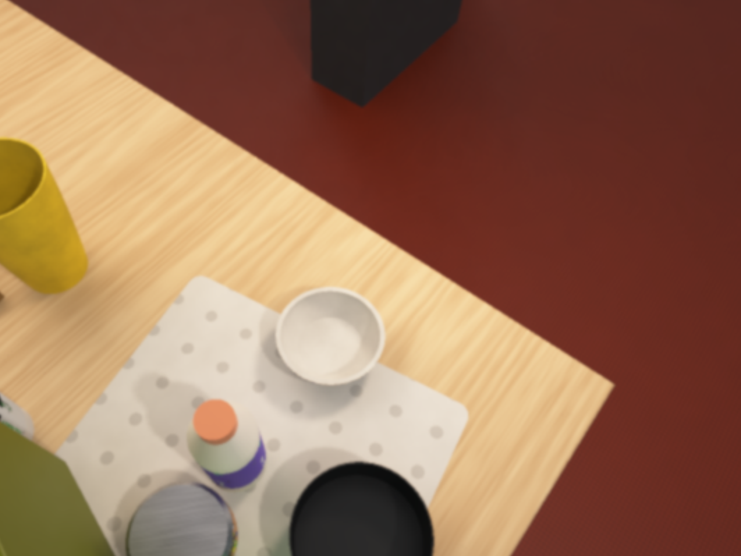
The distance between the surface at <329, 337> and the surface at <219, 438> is 19.3 centimeters.
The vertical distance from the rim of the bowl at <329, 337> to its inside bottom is 2.6 centimeters.
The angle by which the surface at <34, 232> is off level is 85°.
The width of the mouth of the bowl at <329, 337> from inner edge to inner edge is 9.4 centimeters.
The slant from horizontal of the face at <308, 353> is 1°.
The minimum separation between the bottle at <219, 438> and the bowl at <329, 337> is 6.2 centimeters.
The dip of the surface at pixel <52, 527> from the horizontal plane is 90°.
